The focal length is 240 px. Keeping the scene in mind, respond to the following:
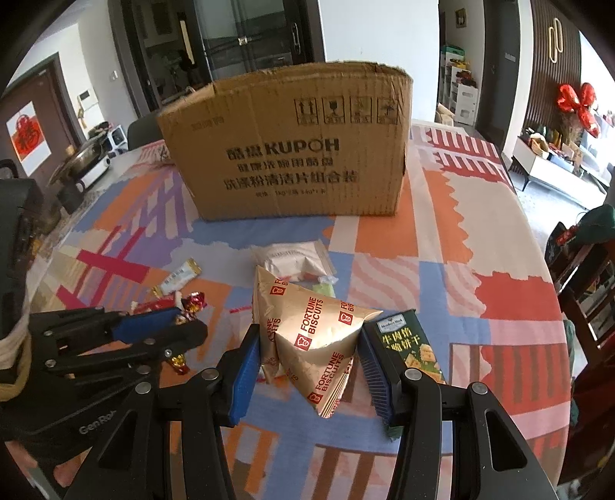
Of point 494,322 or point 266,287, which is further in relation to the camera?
point 494,322

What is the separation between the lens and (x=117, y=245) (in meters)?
0.284

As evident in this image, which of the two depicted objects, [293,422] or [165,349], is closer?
[165,349]

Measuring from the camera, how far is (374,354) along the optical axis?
8.6 cm

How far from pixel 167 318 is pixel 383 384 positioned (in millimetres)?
138

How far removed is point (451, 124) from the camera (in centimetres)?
100.2

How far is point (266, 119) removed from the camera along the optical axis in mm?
165

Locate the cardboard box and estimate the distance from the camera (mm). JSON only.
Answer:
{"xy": [292, 145], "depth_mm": 186}

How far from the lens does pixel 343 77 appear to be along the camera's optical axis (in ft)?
0.433

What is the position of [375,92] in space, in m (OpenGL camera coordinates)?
(0.048, 0.129, -0.138)

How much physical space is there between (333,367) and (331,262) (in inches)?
4.94

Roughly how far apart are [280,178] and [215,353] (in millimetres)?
168

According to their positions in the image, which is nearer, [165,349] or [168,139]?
[165,349]

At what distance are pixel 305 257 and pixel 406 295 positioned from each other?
90 mm

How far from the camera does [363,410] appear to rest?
0.136 metres

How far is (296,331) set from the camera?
99mm

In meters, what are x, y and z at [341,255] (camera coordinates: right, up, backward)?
(0.029, 0.009, -0.220)

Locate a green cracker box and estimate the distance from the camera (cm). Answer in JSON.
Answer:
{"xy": [413, 345], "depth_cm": 14.8}

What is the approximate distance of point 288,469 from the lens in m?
0.114
